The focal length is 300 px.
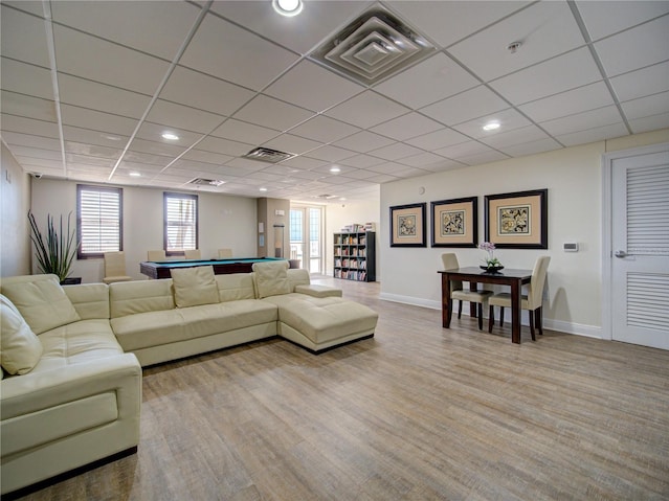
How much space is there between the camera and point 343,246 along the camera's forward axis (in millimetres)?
10101

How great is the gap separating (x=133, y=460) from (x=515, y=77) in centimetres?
369

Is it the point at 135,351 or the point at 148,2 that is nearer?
the point at 148,2

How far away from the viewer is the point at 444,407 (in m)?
2.30

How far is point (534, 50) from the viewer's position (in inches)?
80.1

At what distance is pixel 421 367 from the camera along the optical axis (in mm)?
3018

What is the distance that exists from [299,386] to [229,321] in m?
1.29

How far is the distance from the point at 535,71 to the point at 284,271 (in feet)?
12.1

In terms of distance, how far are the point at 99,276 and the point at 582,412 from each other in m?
8.24

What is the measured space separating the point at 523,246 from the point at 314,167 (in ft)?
11.5

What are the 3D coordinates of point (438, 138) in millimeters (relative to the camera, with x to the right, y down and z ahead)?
(1269, -1372, 3728)

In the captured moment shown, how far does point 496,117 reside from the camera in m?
3.13

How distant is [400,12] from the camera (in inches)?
67.4

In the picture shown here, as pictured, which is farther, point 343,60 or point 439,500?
point 343,60

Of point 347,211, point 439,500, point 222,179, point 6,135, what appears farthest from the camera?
point 347,211

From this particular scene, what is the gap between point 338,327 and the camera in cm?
346

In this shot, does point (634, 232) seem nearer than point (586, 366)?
No

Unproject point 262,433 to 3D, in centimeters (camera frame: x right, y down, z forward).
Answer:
(-47, 120, 200)

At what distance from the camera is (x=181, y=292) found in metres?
3.67

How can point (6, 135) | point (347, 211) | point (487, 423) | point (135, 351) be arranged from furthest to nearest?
point (347, 211), point (6, 135), point (135, 351), point (487, 423)

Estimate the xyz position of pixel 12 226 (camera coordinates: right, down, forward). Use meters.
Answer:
(-4.47, -0.33, 4.23)

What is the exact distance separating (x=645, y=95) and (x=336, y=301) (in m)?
3.63

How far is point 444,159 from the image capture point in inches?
184
